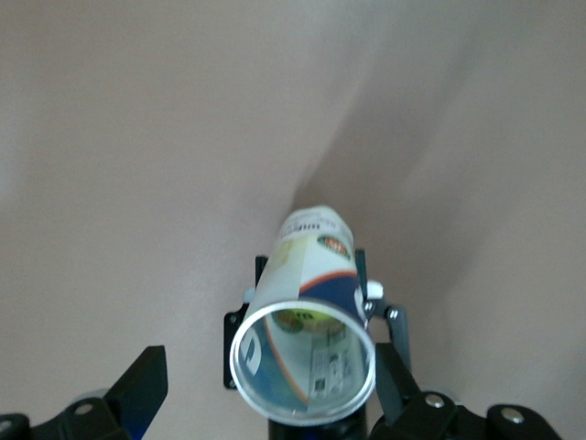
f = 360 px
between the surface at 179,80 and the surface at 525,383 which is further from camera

That would be the surface at 525,383.

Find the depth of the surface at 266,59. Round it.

Looks like 0.32m.

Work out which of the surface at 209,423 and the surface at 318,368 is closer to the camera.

The nearer one is the surface at 318,368.

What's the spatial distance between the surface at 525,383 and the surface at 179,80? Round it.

Approximately 0.52m.

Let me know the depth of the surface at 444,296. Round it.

Roughly 0.40m from the viewpoint.

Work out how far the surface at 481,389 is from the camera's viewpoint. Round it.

Estimated at 0.44m.

